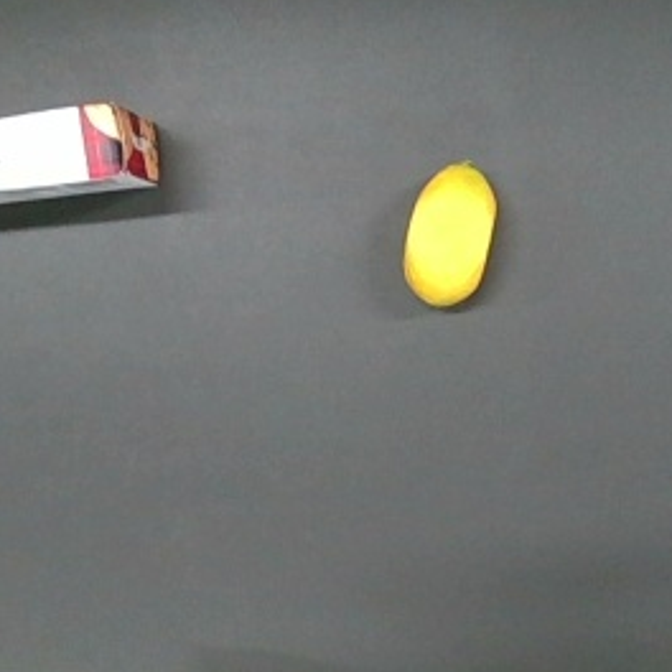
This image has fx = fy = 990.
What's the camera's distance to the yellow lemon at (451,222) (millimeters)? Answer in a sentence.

Measured from the camera, the yellow lemon at (451,222) is 570 millimetres away.

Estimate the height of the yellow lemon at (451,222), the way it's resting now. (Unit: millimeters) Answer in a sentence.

In this pose, the height of the yellow lemon at (451,222) is 41 millimetres.

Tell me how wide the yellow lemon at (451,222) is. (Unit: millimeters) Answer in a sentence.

For the yellow lemon at (451,222), the width is 49 millimetres.

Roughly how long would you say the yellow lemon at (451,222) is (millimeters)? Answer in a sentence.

Physically, the yellow lemon at (451,222) is about 82 millimetres in length.

